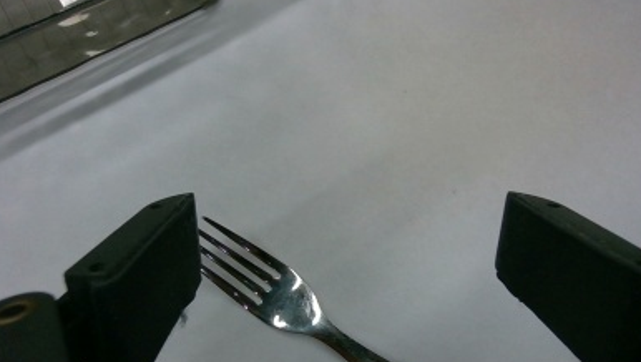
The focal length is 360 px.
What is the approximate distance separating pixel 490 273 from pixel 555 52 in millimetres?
128

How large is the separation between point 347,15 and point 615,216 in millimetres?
167

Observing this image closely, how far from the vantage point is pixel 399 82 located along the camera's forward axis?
18.6 cm

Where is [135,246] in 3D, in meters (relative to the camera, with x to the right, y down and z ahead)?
(-0.036, 0.013, 0.069)

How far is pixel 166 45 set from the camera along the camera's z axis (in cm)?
18.7

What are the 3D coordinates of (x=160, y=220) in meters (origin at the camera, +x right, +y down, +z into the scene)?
(-0.035, 0.009, 0.079)

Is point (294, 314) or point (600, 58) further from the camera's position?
point (600, 58)

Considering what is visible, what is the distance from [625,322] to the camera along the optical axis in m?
0.06

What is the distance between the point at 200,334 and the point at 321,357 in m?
0.05

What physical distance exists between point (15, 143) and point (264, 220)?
0.405 ft

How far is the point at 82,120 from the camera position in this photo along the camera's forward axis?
0.567ft

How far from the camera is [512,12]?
0.20 m

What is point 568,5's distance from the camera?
205 mm

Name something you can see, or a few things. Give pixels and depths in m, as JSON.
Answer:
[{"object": "metal fork", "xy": [289, 298], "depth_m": 0.152}]

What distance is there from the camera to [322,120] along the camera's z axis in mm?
178

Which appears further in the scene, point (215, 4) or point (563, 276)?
point (215, 4)

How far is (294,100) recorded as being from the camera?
0.18 meters

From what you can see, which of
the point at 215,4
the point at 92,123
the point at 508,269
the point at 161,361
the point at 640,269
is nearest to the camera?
the point at 640,269
